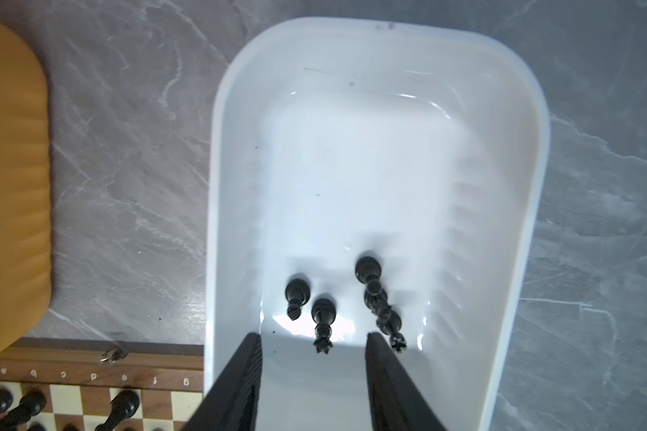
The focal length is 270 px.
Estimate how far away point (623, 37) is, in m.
0.178
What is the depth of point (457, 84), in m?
0.160
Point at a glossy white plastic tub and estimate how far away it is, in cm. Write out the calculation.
Pixel: (521, 96)
Edge pixels: (208, 222), (526, 258)
Size in pixels = √((526 − 208)² + (258 − 222)²) = 320 px
Physical size ≈ 16.4 cm
Distance = focal length × physical size / size in pixels = 270 × 16.4 / 320 = 13.8 cm
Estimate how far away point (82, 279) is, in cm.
22.2
